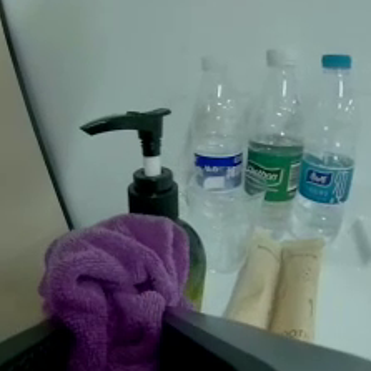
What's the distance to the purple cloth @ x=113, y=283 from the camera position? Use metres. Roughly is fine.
I'd estimate 0.09m.
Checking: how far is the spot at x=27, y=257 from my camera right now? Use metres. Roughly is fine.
That's 0.47m.
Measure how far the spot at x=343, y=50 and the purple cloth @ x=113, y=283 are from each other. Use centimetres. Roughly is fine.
approx 38cm
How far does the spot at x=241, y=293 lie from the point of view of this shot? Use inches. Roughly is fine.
I'd estimate 9in.
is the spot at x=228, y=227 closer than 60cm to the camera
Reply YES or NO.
YES.
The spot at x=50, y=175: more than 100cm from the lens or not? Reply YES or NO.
NO.
